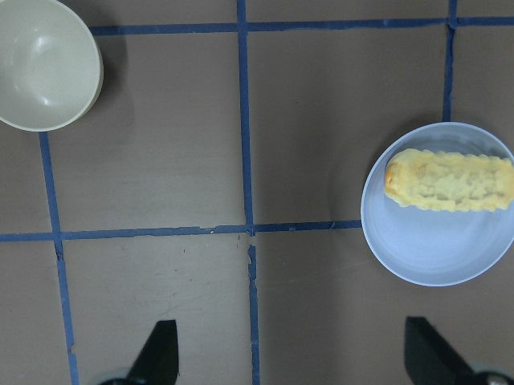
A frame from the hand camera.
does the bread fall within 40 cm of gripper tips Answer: yep
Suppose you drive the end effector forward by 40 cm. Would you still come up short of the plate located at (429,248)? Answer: nope
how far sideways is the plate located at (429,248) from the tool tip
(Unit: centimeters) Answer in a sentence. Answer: The horizontal offset in the image from the tool tip to the plate located at (429,248) is 20.2 cm right.
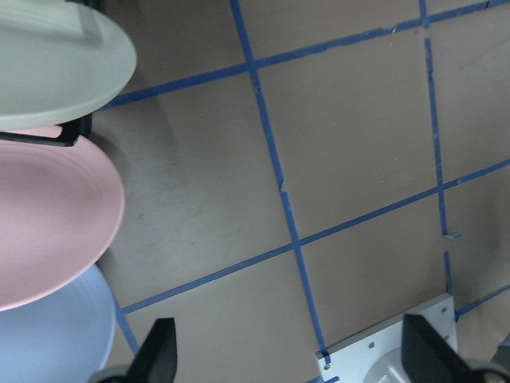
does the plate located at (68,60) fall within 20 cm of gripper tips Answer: nope
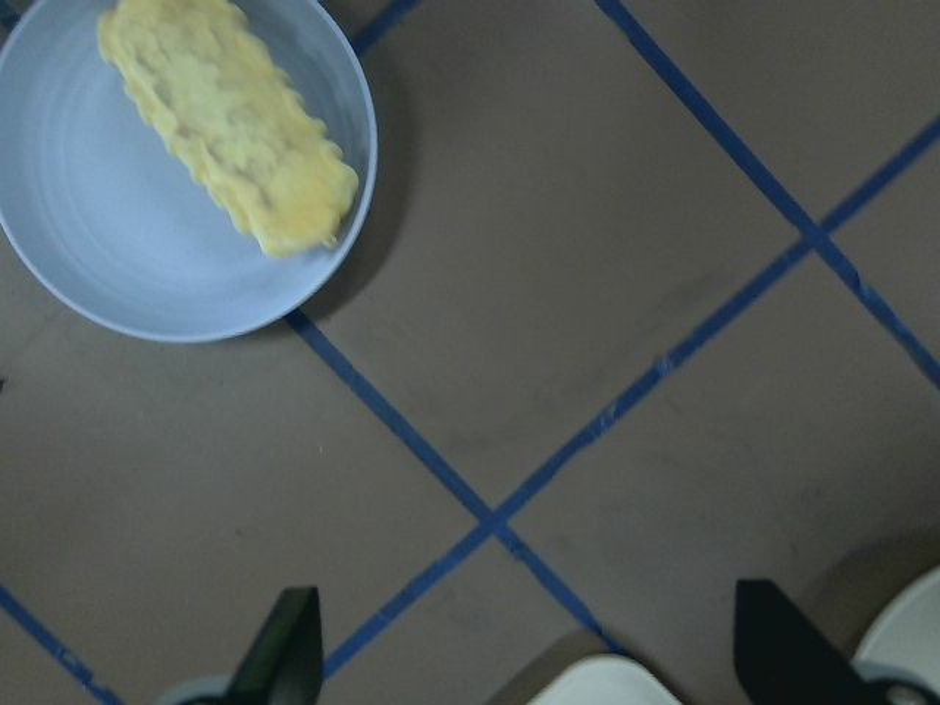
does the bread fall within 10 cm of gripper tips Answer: nope
